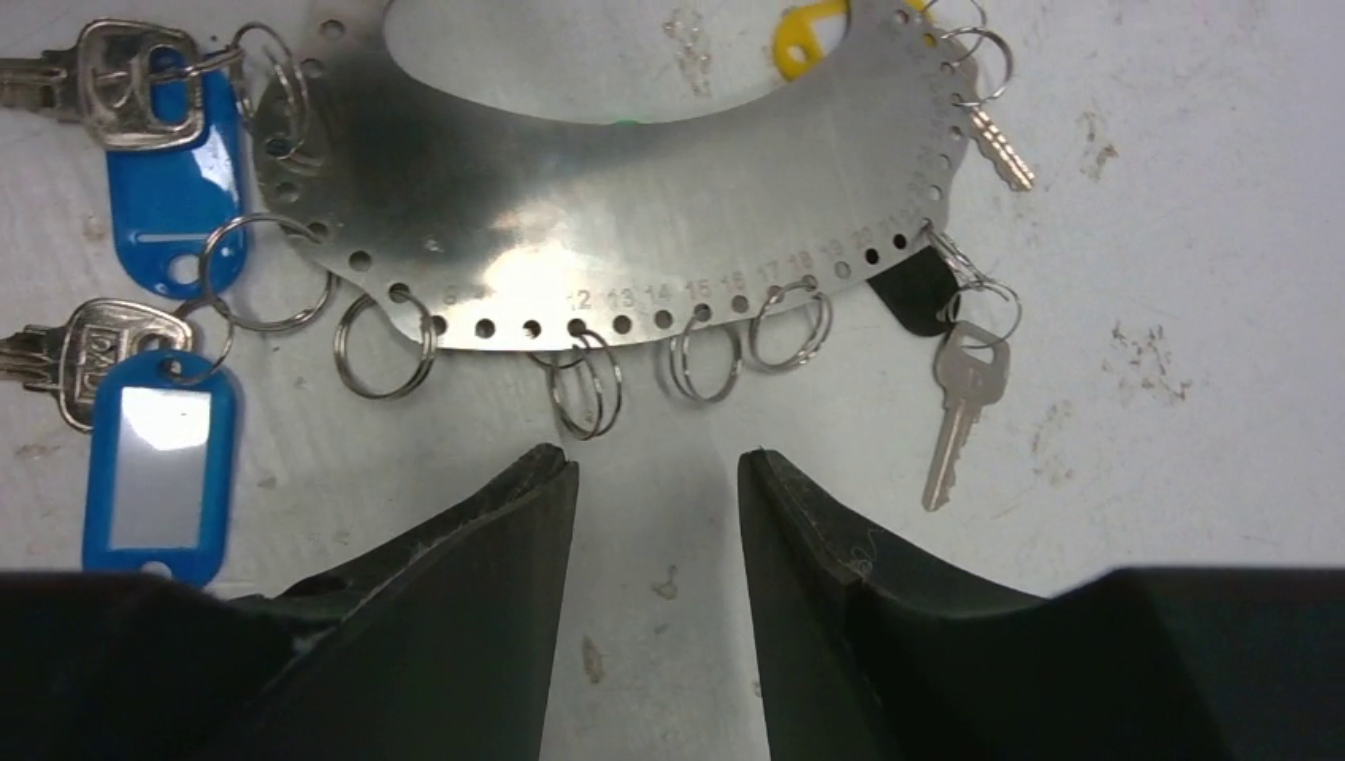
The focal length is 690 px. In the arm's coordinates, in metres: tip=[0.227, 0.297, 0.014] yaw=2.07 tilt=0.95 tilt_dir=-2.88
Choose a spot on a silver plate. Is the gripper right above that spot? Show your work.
Silver plate: at (547, 222)
Spot straight below the gripper: (637, 459)
Gap right in the picture ≈ -0.021 m
Gap up in the picture ≈ 0.054 m
Picture right, in the arm's axes = (cos(yaw), sin(yaw)) = (cos(2.07), sin(2.07)) = (-0.479, 0.878)
Picture up, in the arm's axes = (-sin(yaw), cos(yaw)) = (-0.878, -0.479)
Move = gap right × picture right + gap up × picture up = -0.021 × (-0.479, 0.878) + 0.054 × (-0.878, -0.479) = (-0.037, -0.044) m
New position = tip + move = (0.227, 0.297) + (-0.037, -0.044) = (0.190, 0.253) m
Distance to move = √((-0.037)² + (-0.044)²) = 0.057 m
Lined up (within 0.02 m)? 0.057 ≥ 0.02, so no
